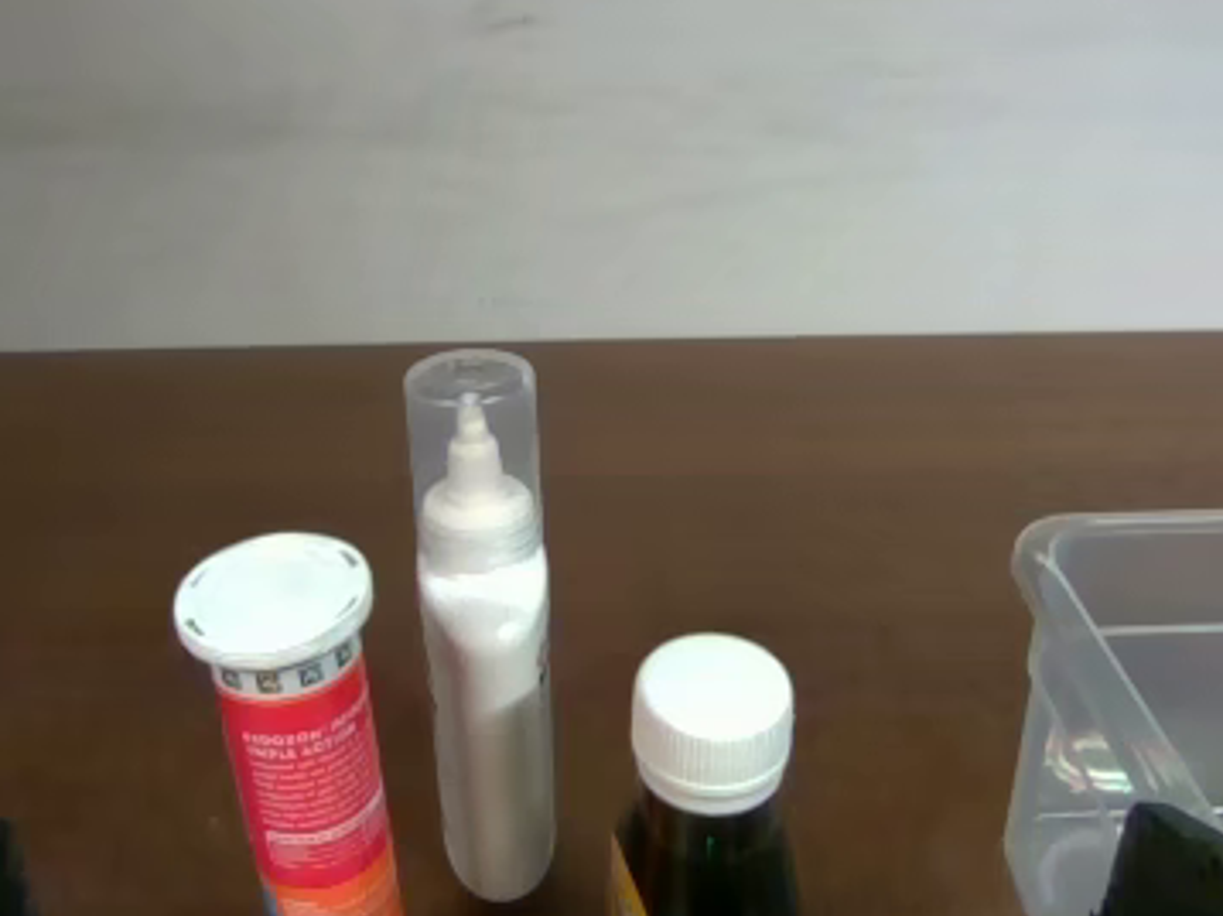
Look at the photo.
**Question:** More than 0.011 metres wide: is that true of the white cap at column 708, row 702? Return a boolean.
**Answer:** true

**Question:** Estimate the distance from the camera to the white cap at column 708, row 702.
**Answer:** about 0.200 metres

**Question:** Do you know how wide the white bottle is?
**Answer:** about 0.028 metres

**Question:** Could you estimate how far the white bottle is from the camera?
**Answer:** about 0.254 metres

